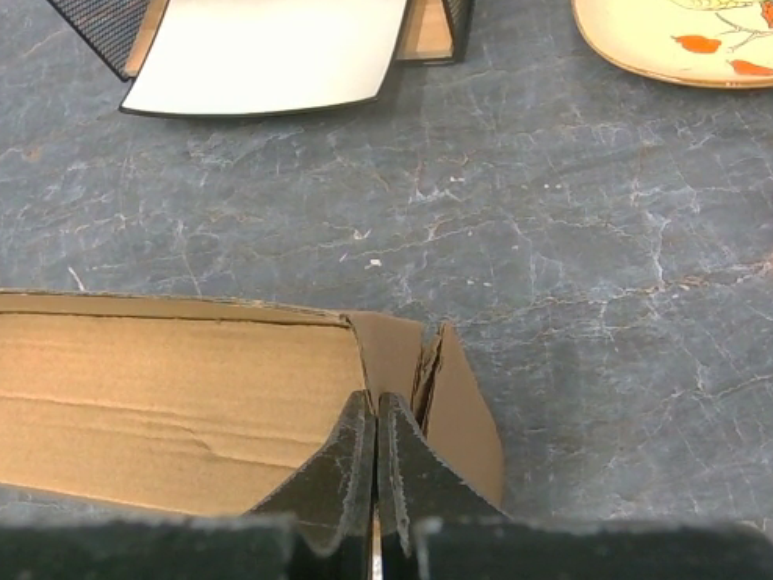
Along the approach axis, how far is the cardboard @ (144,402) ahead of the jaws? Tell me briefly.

About 2.5 cm along the axis.

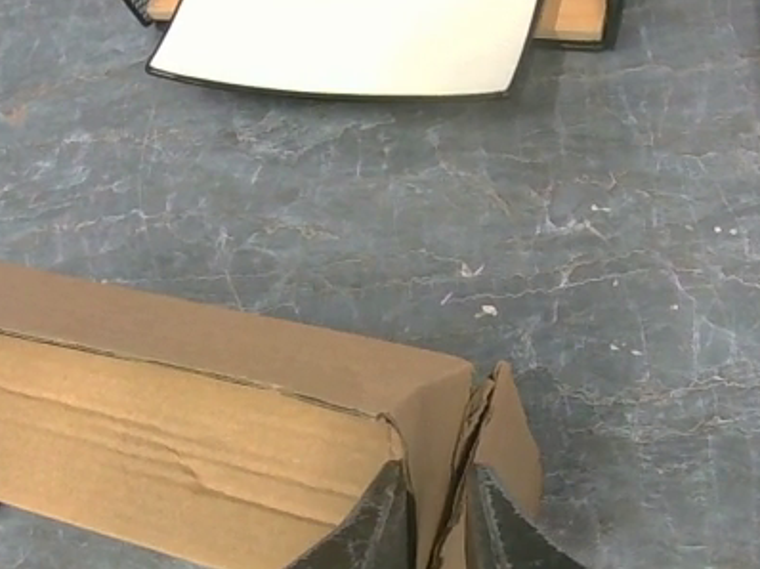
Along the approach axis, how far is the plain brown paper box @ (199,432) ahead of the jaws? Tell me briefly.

About 2.5 cm along the axis.

